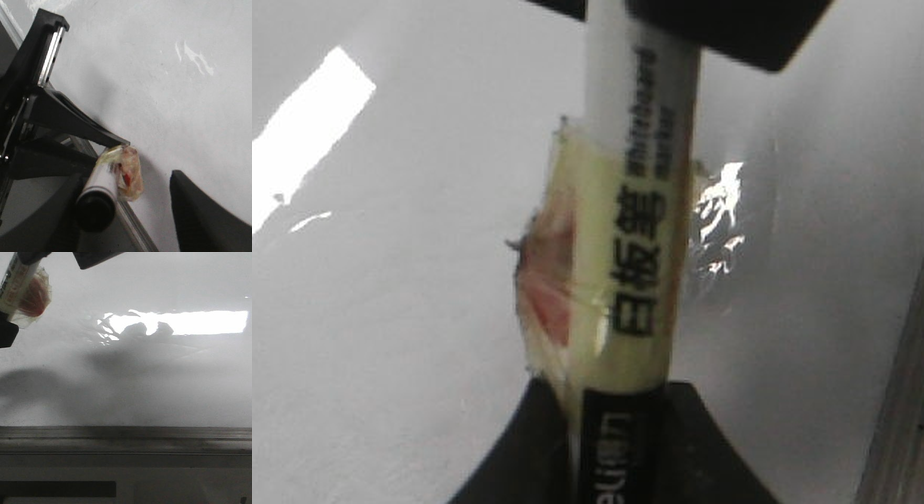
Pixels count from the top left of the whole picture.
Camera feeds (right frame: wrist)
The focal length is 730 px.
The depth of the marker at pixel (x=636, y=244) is 8.9 cm.
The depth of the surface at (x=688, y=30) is 8.2 cm.
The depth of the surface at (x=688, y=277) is 18.9 cm.
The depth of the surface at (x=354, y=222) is 17.6 cm.
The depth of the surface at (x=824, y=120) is 22.2 cm.
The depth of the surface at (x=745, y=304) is 18.9 cm.
